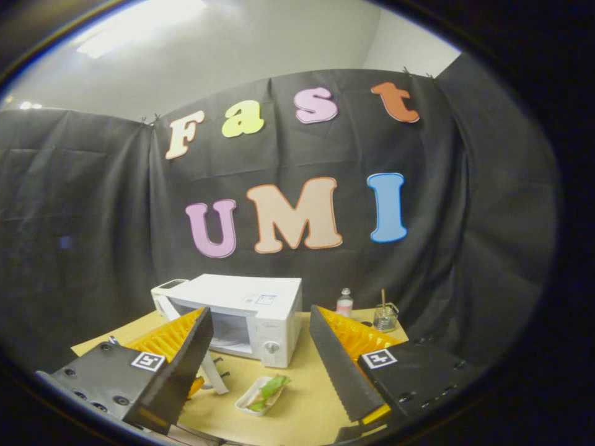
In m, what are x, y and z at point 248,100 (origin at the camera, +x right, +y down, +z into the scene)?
(-0.211, -0.715, 0.810)

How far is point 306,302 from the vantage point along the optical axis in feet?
2.695

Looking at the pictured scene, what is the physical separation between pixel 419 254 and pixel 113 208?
1497 mm

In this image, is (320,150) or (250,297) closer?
(250,297)

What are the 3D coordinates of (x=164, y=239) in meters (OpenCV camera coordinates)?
(-0.751, 0.105, 0.948)

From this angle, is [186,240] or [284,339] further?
[186,240]

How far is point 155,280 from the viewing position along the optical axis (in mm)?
940

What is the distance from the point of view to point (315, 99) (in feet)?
2.472

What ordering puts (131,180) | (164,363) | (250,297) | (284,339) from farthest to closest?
(131,180) → (250,297) → (284,339) → (164,363)

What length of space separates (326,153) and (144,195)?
3.437ft

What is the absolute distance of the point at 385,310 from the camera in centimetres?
65.6

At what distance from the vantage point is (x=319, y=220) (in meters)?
0.788

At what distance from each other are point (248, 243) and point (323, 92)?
0.880 m

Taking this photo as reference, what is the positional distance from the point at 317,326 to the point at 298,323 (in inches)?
21.37

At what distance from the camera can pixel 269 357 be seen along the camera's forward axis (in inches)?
16.65

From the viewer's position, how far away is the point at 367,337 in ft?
0.315

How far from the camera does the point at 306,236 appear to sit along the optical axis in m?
0.802

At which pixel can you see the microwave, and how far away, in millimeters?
[248, 316], 441 millimeters
